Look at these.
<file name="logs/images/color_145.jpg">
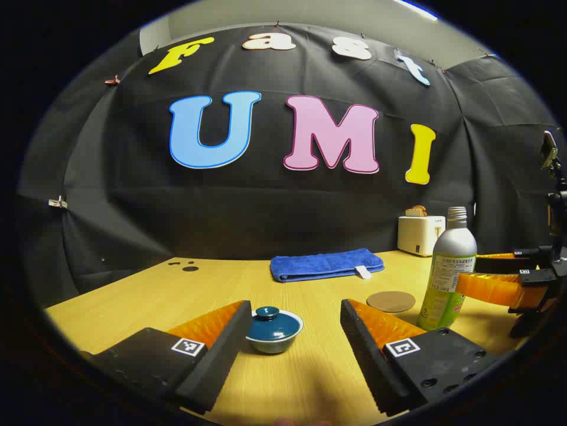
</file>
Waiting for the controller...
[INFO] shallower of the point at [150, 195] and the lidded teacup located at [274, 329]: the lidded teacup located at [274, 329]
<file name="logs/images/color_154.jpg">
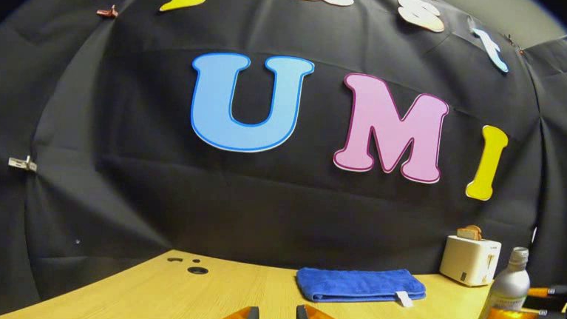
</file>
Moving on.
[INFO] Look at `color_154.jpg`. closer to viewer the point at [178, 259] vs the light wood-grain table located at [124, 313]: the light wood-grain table located at [124, 313]
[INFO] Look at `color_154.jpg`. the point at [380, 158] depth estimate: 671 millimeters
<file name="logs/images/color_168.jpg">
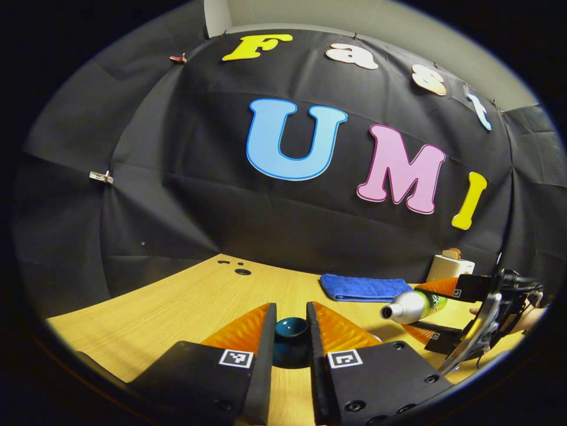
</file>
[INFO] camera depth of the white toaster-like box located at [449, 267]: 550 millimeters
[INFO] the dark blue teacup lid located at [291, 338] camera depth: 99 millimeters
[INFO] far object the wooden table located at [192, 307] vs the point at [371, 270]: the point at [371, 270]
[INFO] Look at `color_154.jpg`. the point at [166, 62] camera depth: 635 millimeters
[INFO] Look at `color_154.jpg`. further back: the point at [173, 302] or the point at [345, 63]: the point at [345, 63]
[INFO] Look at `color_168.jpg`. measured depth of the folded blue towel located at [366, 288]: 539 millimeters
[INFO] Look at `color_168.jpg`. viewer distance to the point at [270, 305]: 133 millimeters
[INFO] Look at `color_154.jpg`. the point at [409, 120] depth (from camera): 683 millimeters
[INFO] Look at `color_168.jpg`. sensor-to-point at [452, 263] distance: 533 millimeters
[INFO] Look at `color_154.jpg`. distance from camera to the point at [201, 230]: 665 millimeters
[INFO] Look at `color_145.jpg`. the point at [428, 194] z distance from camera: 683 millimeters
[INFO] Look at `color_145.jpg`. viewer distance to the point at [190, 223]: 636 millimeters
